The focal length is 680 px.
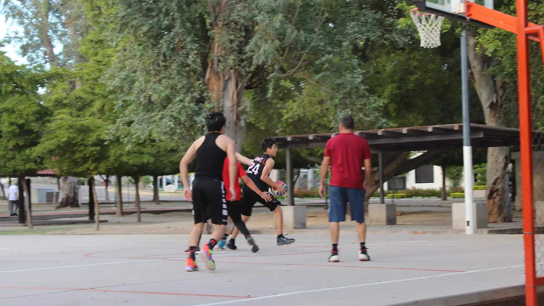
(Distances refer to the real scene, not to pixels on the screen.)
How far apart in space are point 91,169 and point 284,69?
7.87m

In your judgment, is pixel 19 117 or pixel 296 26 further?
pixel 19 117

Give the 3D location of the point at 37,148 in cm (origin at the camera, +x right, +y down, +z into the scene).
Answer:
(-835, -17, 2412)

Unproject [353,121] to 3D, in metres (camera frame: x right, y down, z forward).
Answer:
(1.10, -0.42, 9.23)

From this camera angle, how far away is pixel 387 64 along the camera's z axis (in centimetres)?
2564

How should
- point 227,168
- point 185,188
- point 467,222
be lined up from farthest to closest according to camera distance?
point 467,222 > point 227,168 > point 185,188

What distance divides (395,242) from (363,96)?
844 cm

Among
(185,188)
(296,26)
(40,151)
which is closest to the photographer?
(185,188)

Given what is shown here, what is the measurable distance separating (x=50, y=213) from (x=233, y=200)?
34573mm

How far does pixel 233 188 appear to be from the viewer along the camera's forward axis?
8.57 metres

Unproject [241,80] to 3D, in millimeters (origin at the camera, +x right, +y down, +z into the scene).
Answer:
(-887, -2126, 19981)

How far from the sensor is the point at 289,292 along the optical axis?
6.35 meters

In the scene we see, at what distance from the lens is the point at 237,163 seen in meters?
9.25

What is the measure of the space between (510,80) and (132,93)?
447 inches

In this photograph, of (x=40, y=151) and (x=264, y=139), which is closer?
(x=264, y=139)

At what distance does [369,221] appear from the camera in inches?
959

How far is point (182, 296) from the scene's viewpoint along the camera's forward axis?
6.25 m

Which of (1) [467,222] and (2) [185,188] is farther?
(1) [467,222]

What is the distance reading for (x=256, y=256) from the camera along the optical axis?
10666 mm

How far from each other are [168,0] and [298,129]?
13.8 m

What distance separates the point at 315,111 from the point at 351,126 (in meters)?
17.1

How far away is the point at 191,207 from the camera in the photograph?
4791 cm

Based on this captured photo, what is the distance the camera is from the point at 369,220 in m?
24.1
